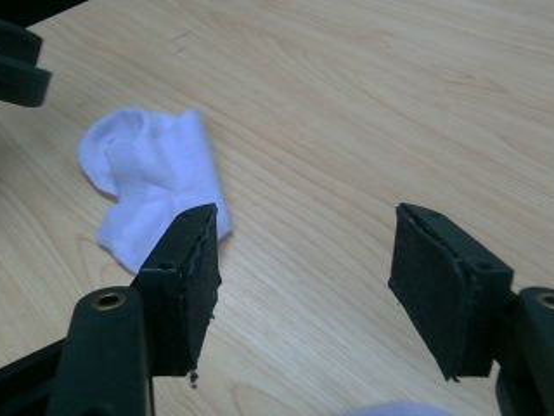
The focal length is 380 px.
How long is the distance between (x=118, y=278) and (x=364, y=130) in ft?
0.60

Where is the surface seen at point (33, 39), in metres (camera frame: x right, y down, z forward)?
(-0.161, -0.112, 0.245)

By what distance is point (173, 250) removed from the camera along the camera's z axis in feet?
0.26

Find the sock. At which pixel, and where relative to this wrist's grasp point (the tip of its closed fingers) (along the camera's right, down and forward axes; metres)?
(151, 182), offset (-0.083, -0.021, 0.110)

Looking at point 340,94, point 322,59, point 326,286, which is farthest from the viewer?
point 322,59

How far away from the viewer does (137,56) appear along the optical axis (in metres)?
0.34

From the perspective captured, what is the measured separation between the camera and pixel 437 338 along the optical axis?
82 mm

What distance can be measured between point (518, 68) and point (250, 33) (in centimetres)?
22.9

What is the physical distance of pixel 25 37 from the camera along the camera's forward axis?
24.1cm

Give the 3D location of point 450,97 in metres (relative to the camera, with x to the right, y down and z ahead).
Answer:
(0.129, -0.082, 0.279)

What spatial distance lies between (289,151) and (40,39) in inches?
7.21

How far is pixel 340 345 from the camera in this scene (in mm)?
175

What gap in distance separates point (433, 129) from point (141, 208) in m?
0.20

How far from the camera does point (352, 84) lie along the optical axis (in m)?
0.29

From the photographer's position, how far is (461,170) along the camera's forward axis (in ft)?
0.78

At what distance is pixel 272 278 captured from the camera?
198 millimetres

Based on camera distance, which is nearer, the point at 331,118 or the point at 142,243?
the point at 142,243

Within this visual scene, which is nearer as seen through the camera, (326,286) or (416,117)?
(326,286)
